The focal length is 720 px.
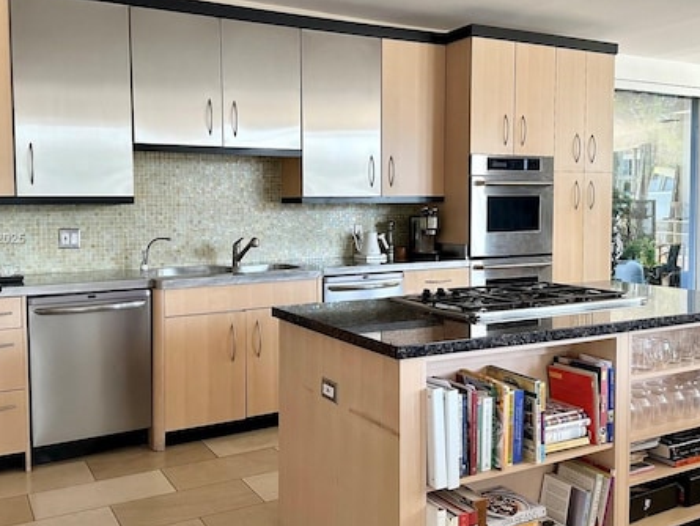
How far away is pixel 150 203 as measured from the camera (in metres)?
4.44

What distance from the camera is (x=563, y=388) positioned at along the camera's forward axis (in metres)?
2.73

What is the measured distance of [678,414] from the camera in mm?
3024

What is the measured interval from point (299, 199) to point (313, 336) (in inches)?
86.2

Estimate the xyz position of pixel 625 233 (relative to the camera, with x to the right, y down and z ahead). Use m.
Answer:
(2.54, -0.27, 6.74)

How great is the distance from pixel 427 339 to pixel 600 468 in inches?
38.9

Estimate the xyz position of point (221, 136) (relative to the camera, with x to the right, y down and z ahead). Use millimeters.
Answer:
(-781, -767, 4318)

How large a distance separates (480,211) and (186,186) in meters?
2.02

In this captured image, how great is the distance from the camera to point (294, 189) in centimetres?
474

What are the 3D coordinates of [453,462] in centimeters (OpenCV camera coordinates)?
(32, 61, 226)

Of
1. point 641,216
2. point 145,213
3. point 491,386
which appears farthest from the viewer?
point 641,216

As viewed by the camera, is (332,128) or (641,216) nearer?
(332,128)

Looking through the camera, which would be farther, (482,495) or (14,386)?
(14,386)

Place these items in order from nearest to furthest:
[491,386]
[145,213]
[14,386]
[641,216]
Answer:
1. [491,386]
2. [14,386]
3. [145,213]
4. [641,216]

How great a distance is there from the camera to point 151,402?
400cm

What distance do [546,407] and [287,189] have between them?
106 inches

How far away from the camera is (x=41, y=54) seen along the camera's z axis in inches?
148

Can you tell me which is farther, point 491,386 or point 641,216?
point 641,216

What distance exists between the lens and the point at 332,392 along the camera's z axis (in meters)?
2.54

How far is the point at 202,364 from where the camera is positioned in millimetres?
4082

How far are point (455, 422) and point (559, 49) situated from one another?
3.87 metres

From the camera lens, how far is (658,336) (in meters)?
2.94

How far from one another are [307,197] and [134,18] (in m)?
1.50
